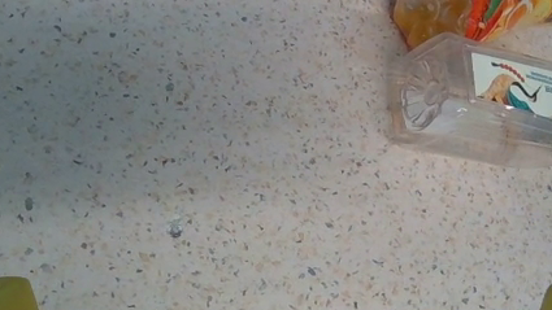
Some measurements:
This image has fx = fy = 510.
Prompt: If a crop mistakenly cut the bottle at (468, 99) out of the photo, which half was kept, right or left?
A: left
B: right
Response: A: left

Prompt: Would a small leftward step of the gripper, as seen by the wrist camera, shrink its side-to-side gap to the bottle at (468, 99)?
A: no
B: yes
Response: A: no

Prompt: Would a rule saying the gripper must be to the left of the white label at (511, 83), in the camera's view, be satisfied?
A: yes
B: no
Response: A: yes

